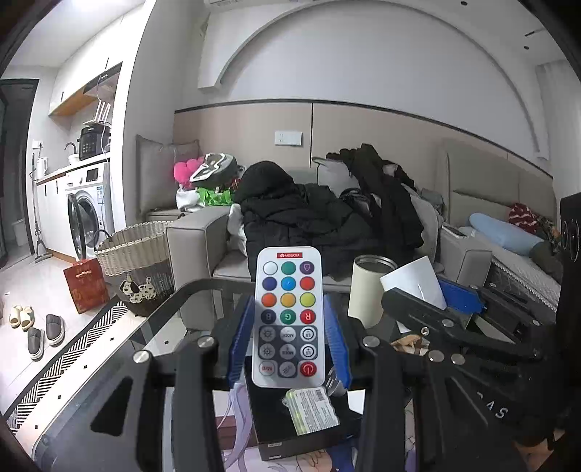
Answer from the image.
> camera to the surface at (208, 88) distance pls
1.287 metres
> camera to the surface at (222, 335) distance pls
0.084 metres
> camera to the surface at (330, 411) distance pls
0.208 metres
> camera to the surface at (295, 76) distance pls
1.228 metres
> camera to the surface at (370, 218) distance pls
0.856 metres
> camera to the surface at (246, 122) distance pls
1.346 metres
